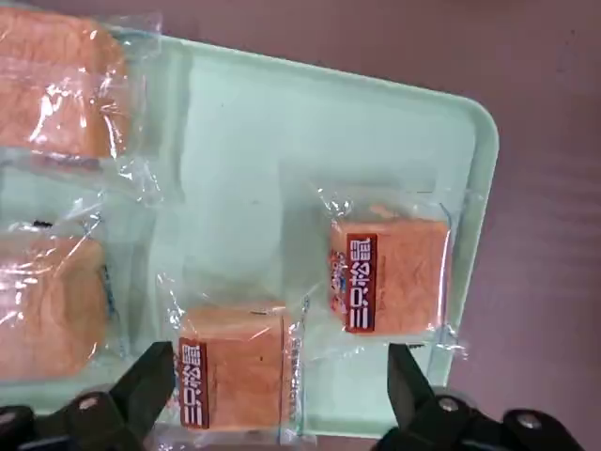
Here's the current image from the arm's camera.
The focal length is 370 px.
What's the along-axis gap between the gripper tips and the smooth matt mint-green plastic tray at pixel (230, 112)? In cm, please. ~10.8 cm
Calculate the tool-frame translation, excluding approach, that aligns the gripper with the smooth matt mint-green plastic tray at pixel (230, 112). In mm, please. 43 mm left; 119 mm up
